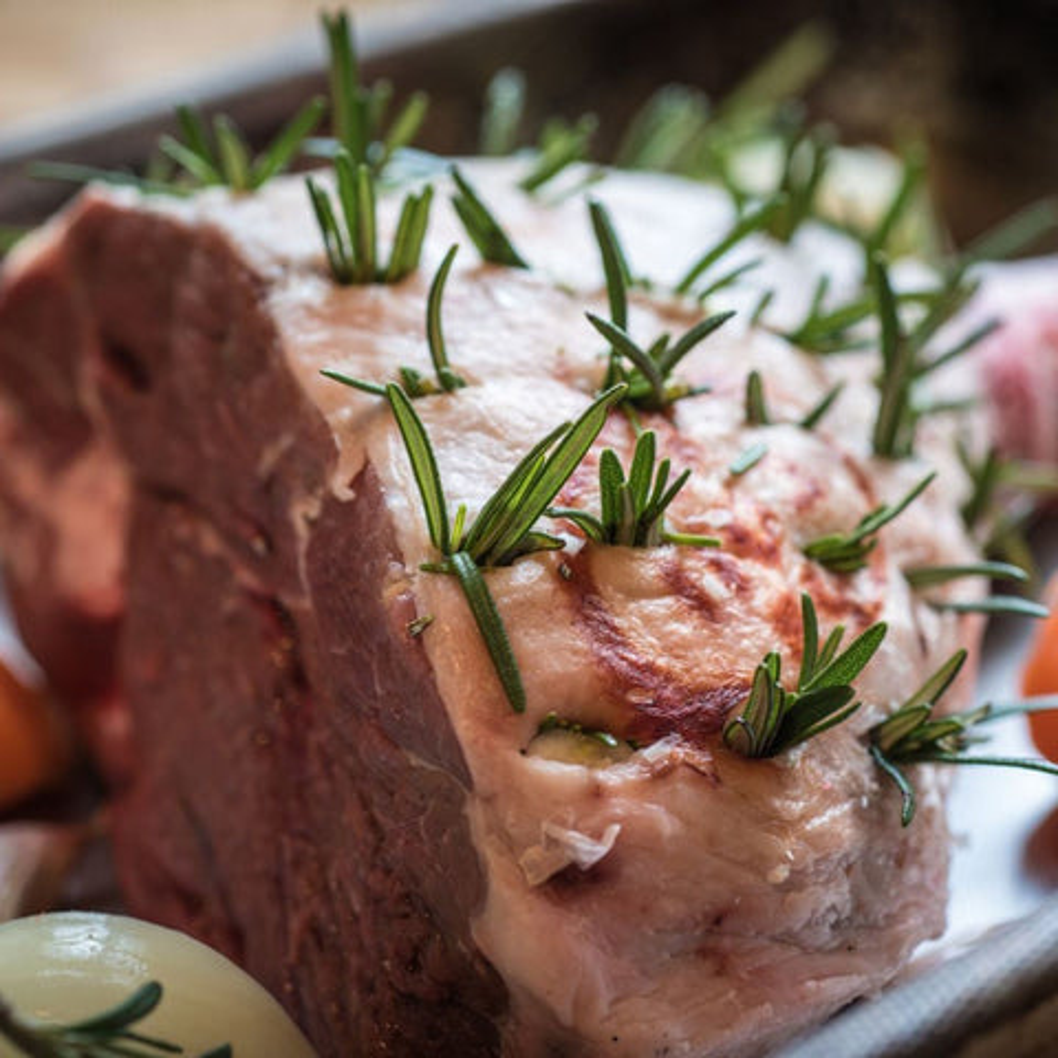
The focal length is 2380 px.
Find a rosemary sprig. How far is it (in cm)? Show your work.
Position in the image: (497, 516)
Endpoints: (512, 706), (552, 430)
Size in pixels = sqrt((552 - 512)**2 + (706 - 430)**2) = 279 px
True size ~ 3.6 cm
Distance from the camera = focal length * true size / size in pixels = 2380 * 3.6 / 279 = 30.7 cm
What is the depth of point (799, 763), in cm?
31.2
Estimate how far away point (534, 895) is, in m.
0.30
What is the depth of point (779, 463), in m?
0.35
